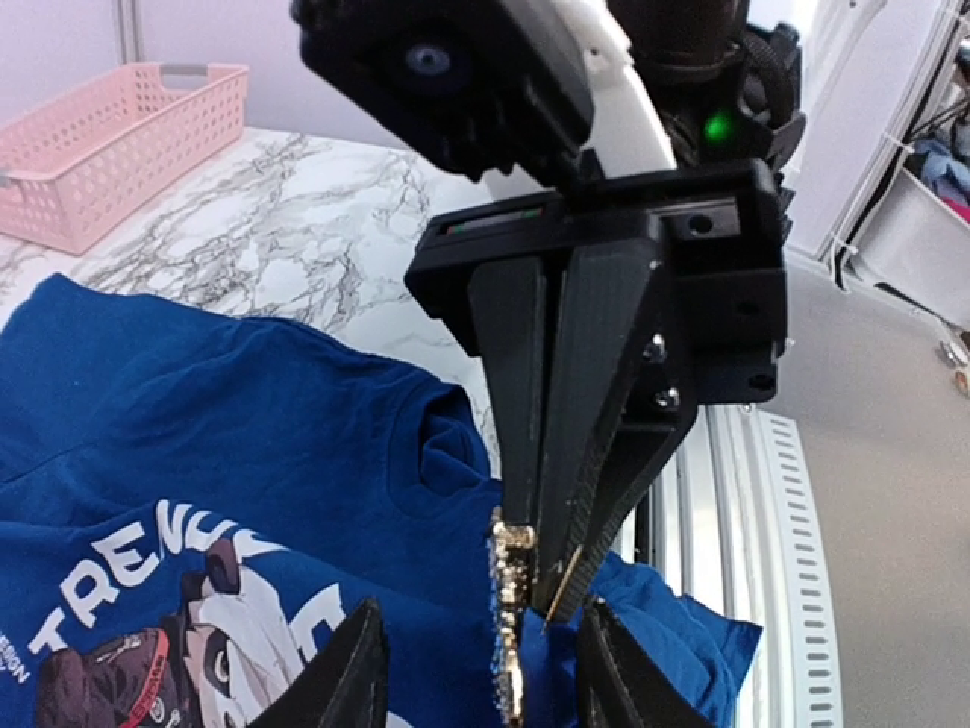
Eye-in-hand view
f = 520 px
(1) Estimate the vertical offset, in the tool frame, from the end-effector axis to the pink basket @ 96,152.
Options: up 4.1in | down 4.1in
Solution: up 4.1in
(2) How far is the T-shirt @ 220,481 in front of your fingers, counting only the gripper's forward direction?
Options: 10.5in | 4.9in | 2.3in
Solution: 4.9in
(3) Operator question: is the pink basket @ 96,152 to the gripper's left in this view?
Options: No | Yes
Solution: Yes
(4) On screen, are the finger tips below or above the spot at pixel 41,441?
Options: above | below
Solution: below
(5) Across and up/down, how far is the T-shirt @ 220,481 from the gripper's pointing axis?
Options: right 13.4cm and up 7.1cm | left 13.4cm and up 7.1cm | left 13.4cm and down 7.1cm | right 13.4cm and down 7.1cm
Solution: left 13.4cm and down 7.1cm
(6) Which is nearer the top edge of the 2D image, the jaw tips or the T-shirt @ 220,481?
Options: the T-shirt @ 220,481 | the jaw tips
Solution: the T-shirt @ 220,481
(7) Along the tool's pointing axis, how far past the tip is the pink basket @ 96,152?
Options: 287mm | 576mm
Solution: 287mm
